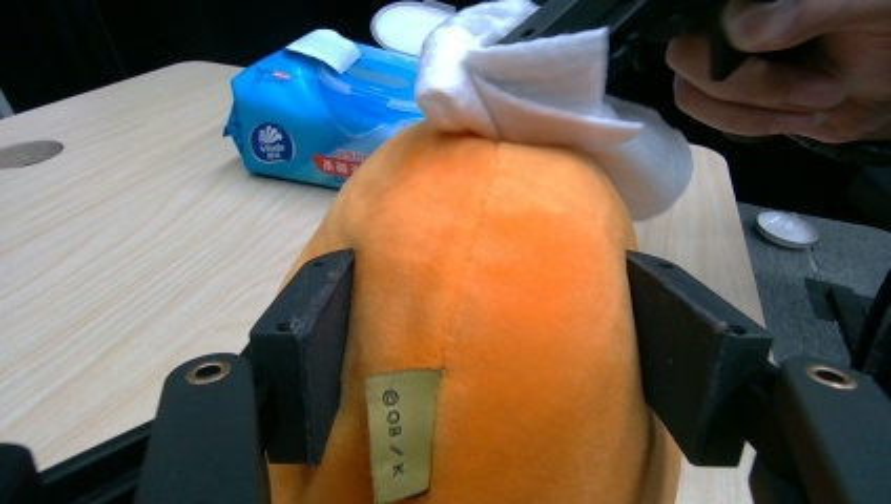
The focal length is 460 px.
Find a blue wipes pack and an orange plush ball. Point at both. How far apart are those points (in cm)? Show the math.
Blue wipes pack: at (322, 101), depth: about 28.9 cm
Orange plush ball: at (480, 221), depth: about 8.2 cm
Difference in the image plane: about 12.3 cm
Depth difference = 28.9 - 8.2 = 20.7 cm
Straight-line distance = sqrt(difference in the image plane^2 + depth difference^2) = sqrt(12.3^2 + 20.7^2) = 24.1 cm
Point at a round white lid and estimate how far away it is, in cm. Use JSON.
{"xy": [394, 26], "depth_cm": 37.3}
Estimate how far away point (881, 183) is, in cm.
27.5
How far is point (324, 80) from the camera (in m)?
0.298
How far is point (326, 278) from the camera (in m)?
0.081
